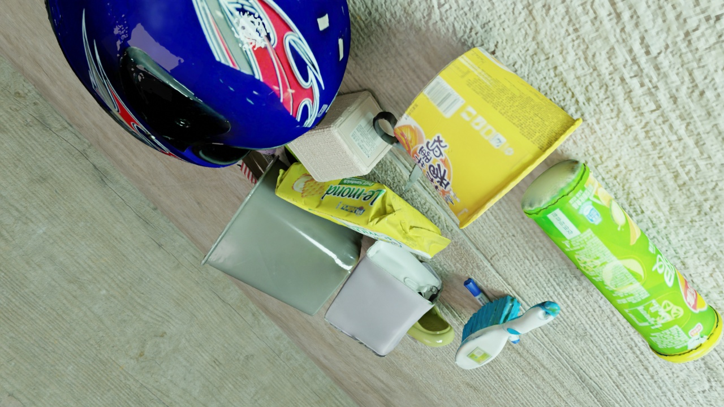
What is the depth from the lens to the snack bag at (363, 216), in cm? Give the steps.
Edge pixels: (280, 171), (450, 241)
True size parallel to the image plane ≈ 27.4 cm
Size in the image = √((450 − 280)² + (241 − 171)²) = 184 px
Focal length ≈ 520 px
Depth = focal length × true size ÷ size in the image = 520 × 27.4 ÷ 184 = 77.4 cm
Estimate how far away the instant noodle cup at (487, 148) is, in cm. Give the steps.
Edge pixels: (461, 227), (581, 119)
True size parallel to the image plane ≈ 14.5 cm
Size in the image = √((581 − 461)² + (227 − 119)²) = 161 px
Depth = focal length × true size ÷ size in the image = 520 × 14.5 ÷ 161 = 46.8 cm
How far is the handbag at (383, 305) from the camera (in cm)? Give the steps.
Edge pixels: (412, 253), (355, 339)
True size parallel to the image plane ≈ 18.6 cm
Size in the image = √((412 − 355)² + (339 − 253)²) = 103 px
Depth = focal length × true size ÷ size in the image = 520 × 18.6 ÷ 103 = 93.9 cm
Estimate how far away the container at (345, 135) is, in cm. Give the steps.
Edge pixels: (311, 176), (382, 108)
True size parallel to the image plane ≈ 12.7 cm
Size in the image = √((382 − 311)² + (176 − 108)²) = 98 px
Depth = focal length × true size ÷ size in the image = 520 × 12.7 ÷ 98 = 67.4 cm
